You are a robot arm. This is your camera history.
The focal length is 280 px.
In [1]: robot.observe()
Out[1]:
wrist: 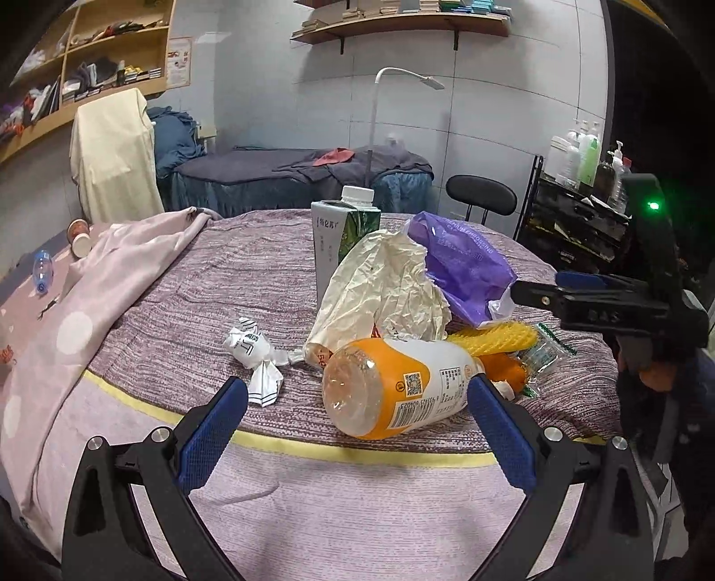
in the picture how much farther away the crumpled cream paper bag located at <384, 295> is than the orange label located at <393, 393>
Approximately 100 millimetres.

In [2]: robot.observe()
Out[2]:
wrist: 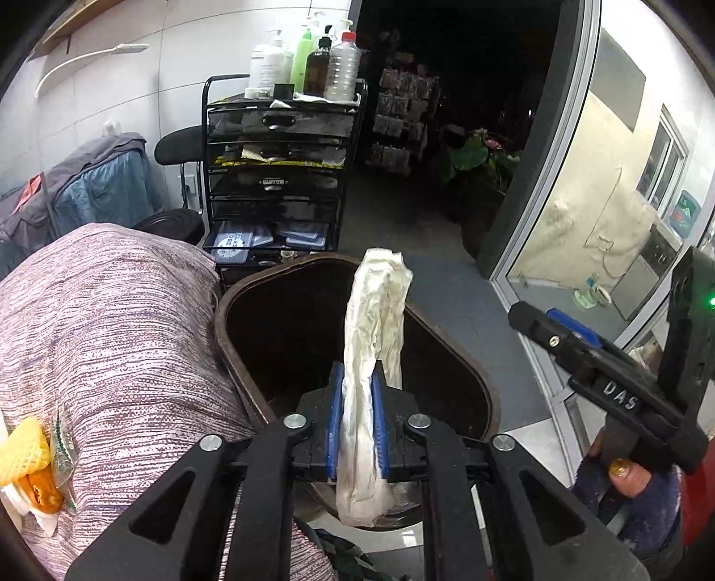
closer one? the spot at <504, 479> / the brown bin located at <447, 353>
The spot at <504, 479>.

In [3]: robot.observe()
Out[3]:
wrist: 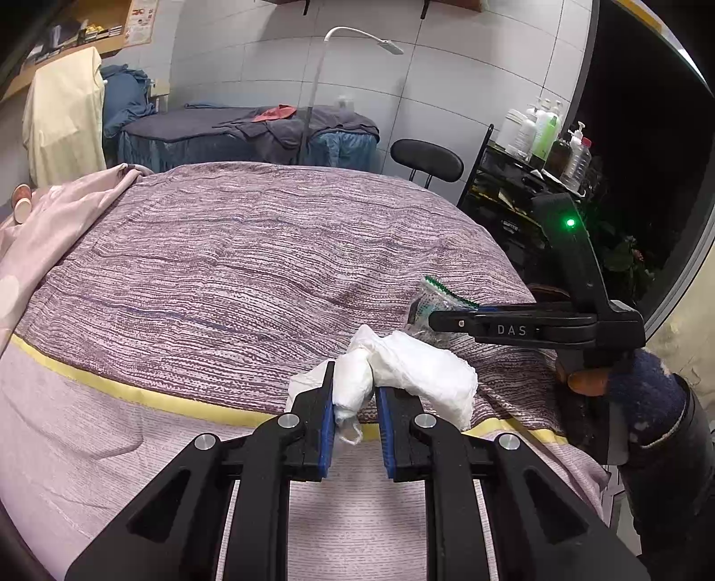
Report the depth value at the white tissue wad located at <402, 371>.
Approximately 99 millimetres.

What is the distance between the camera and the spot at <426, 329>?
Approximately 248 millimetres.

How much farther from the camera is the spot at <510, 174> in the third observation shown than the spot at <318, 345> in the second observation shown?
169 millimetres.

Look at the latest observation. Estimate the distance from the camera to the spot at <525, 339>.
Approximately 142 millimetres.

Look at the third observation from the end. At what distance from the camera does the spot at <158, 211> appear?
Approximately 1044 millimetres.

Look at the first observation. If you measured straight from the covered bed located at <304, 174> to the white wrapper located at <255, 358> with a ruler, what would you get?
Approximately 744 millimetres.

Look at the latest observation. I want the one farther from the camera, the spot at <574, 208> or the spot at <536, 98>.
The spot at <536, 98>.

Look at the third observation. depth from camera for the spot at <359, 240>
Approximately 317 millimetres.

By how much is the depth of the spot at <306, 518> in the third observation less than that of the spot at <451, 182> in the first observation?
946 millimetres.

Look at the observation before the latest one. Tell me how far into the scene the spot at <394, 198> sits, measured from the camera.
Approximately 2232 millimetres.

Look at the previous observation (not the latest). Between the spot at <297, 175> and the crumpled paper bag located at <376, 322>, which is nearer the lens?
The crumpled paper bag located at <376, 322>.

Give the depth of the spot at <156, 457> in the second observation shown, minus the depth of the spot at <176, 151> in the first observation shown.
-1376 millimetres.

